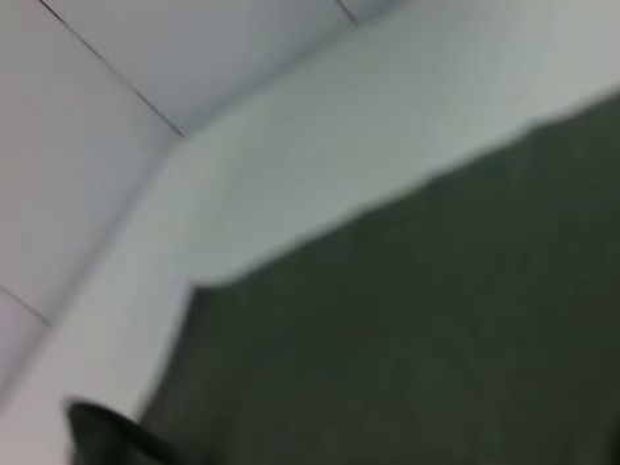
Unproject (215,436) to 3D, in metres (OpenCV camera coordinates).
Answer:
(-0.065, 0.141, 0.559)

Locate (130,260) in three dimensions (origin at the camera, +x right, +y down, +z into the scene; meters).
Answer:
(-0.224, 0.035, 1.013)

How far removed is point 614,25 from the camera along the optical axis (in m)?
0.576

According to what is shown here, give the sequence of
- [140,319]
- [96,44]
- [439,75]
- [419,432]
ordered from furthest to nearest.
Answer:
1. [96,44]
2. [140,319]
3. [439,75]
4. [419,432]

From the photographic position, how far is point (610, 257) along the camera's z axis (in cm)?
40.6

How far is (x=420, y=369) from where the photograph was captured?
0.451 m

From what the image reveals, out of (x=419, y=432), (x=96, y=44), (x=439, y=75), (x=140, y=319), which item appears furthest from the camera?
(x=96, y=44)

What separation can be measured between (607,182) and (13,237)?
81.7cm

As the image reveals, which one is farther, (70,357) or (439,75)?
(70,357)

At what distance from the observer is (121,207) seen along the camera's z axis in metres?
1.190

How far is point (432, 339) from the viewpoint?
46.3 centimetres

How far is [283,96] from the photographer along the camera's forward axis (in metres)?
1.056

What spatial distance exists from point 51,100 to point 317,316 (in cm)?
71.9

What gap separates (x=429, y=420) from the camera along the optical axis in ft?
1.362

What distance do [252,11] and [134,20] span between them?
184mm

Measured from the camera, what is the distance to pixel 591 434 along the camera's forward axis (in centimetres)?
33.6

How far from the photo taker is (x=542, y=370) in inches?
15.06

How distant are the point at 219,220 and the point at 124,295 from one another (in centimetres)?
15.0

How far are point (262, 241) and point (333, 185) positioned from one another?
0.088 metres

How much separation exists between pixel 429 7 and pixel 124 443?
1.921 ft

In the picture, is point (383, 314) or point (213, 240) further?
point (213, 240)

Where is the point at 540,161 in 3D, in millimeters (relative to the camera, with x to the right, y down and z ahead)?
(150, -46, 515)

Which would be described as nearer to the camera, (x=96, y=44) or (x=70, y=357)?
(x=70, y=357)
